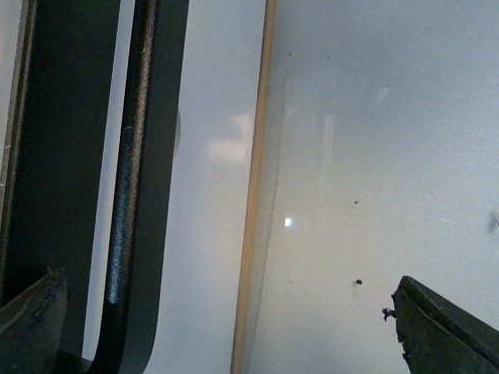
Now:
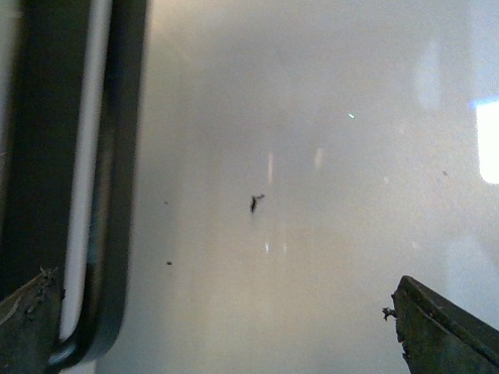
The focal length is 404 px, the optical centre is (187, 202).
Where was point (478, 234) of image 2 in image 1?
out of view
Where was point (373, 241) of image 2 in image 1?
out of view
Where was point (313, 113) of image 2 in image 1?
out of view
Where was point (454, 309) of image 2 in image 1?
on the gripper
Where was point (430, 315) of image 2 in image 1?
on the gripper
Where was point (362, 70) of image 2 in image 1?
out of view
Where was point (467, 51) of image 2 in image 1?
out of view
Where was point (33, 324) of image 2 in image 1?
on the gripper
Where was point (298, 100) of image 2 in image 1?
out of view
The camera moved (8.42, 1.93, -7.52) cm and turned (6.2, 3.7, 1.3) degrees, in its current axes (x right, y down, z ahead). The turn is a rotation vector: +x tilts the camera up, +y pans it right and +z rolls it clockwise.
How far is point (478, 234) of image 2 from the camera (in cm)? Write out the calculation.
Same point in image 1: out of view, so can't triangulate
Estimated depth ≈ 21.2 cm
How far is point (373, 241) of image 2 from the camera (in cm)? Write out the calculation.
Same point in image 1: out of view, so can't triangulate
Estimated depth ≈ 23.6 cm
